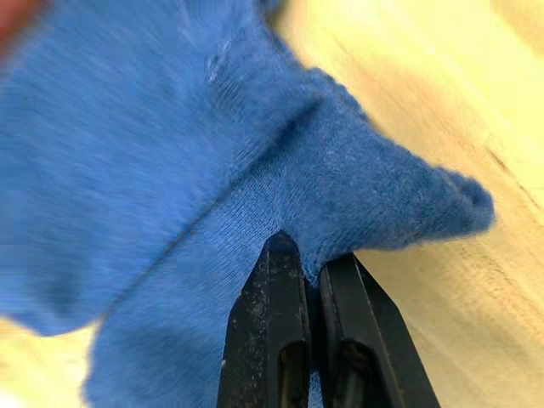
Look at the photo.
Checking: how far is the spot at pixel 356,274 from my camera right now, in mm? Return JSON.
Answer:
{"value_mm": 69}
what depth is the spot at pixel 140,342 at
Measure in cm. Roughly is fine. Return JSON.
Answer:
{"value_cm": 12}
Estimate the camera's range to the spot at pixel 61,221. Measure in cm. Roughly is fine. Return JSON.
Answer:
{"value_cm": 11}
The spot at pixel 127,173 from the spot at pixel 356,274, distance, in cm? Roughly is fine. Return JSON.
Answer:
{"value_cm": 8}
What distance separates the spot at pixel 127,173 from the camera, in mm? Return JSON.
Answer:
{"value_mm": 105}
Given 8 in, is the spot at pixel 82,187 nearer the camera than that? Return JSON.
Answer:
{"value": true}
